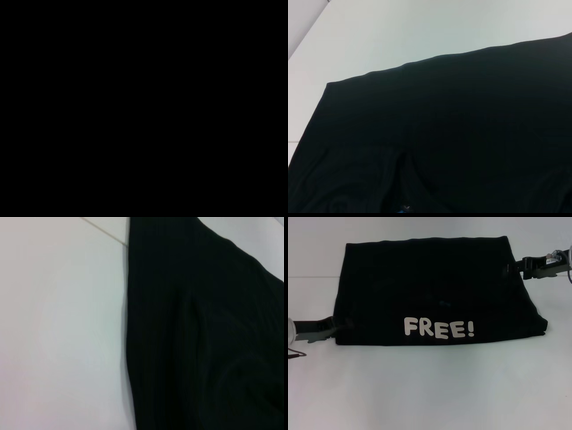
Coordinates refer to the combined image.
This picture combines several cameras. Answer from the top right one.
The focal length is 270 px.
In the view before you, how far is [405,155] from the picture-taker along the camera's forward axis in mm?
416

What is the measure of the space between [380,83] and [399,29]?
0.186 m

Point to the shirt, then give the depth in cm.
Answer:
(456, 142), 39.2 cm

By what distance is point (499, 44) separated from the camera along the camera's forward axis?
0.486 metres

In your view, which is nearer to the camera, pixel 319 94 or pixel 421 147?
pixel 421 147

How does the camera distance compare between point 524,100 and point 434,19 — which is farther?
point 434,19

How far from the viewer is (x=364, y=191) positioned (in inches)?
15.99

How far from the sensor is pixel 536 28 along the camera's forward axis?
1.544 ft

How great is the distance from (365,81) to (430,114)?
0.207 meters

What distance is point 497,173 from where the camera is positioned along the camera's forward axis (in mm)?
338

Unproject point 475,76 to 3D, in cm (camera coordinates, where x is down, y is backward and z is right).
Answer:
(-5.1, -45.4, 7.3)

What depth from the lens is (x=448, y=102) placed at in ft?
1.463

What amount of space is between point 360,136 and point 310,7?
660mm

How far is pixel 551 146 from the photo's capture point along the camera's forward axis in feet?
1.089

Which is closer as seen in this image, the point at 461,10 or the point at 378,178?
the point at 378,178

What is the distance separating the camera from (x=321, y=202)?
427mm

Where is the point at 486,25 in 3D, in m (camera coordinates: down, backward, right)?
(-0.163, -0.536, 0.106)

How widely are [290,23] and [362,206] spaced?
2.339ft
